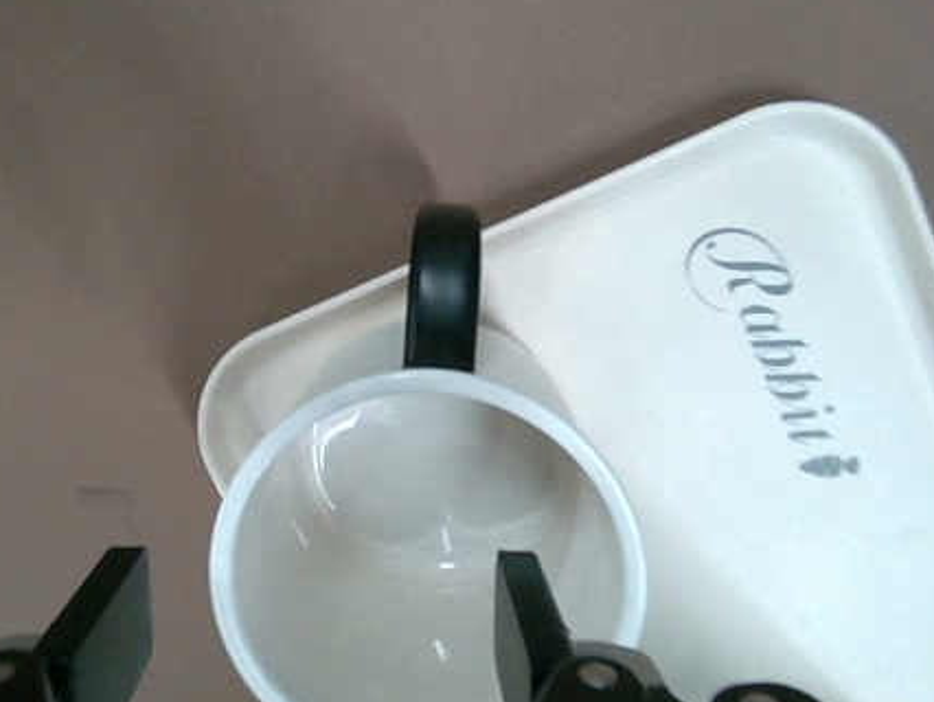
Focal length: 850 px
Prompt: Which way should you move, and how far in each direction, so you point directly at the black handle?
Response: 0.025 meters right, then 0.057 meters up

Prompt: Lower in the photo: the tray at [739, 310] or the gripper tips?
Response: the gripper tips

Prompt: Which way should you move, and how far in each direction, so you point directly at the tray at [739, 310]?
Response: 0.119 meters right, then 0.050 meters up

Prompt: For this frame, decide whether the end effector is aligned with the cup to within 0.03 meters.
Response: yes

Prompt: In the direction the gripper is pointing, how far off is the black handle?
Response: 0.029 meters

